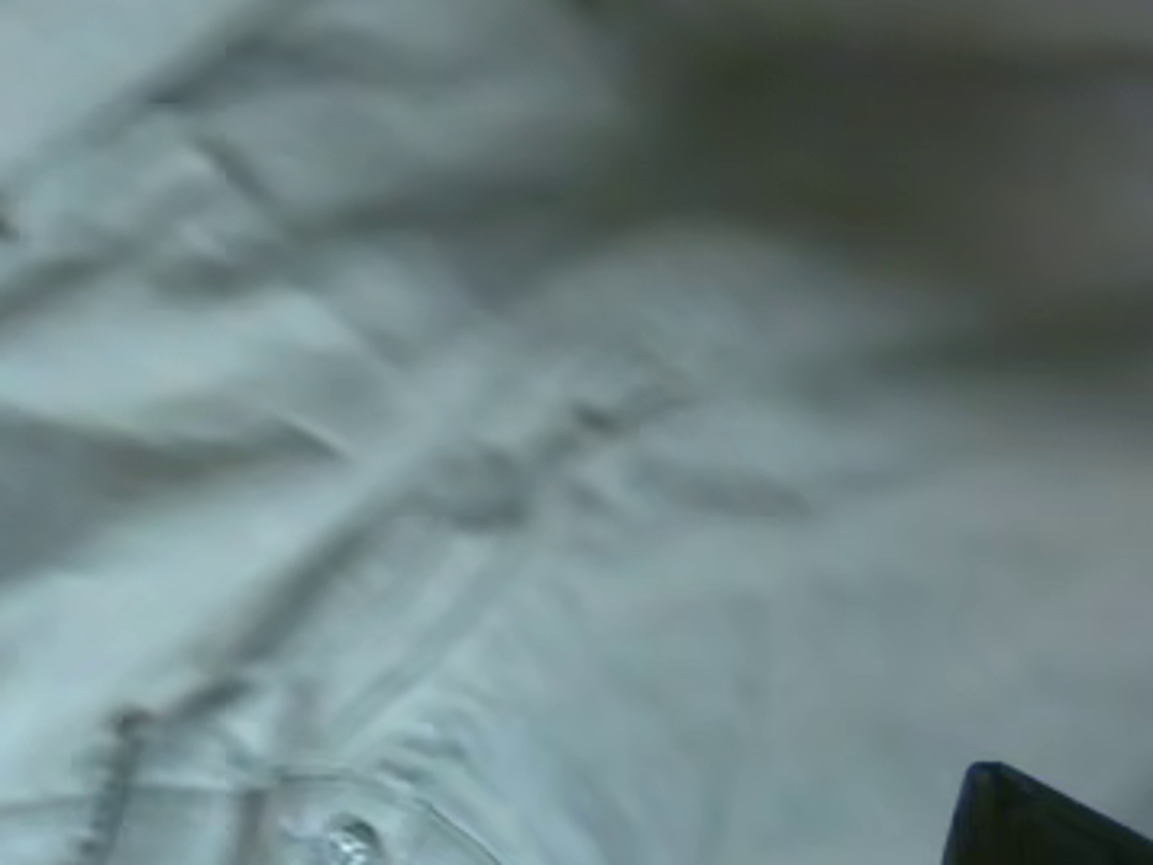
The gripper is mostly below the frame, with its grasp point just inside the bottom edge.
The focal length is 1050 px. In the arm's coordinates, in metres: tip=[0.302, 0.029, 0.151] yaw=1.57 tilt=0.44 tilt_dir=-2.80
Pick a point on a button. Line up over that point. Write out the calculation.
Button: at (350, 847)
Where the gripper would land: (531, 611)
Offset right in the picture ≈ -0.044 m
Offset up in the picture ≈ -0.061 m
Picture right, in the arm's axes = (cos(yaw), sin(yaw)) = (cos(1.57), sin(1.57)) = (0.001, 1.000)
Picture up, in the arm's axes = (-sin(yaw), cos(yaw)) = (-1.000, 0.001)
Move = offset right × picture right + offset up × picture up = -0.044 × (0.001, 1.000) + (-0.061) × (-1.000, 0.001) = (0.061, -0.044) m
Goal = tip + move = (0.302, 0.029) + (0.061, -0.044) = (0.363, -0.015) m
Distance to move = √(0.061² + (-0.044)²) = 0.075 m
Lined up before moving (within 0.02 m)? 0.075 ≥ 0.02, so no
